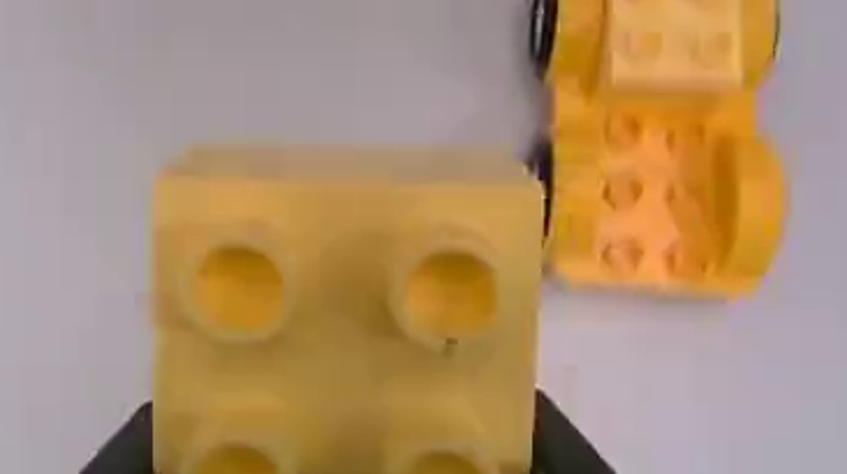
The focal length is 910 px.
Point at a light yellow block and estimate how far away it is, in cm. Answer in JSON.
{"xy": [348, 292], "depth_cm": 7.4}
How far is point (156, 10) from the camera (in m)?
0.271
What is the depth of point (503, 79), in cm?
26.0
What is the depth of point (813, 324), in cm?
23.8
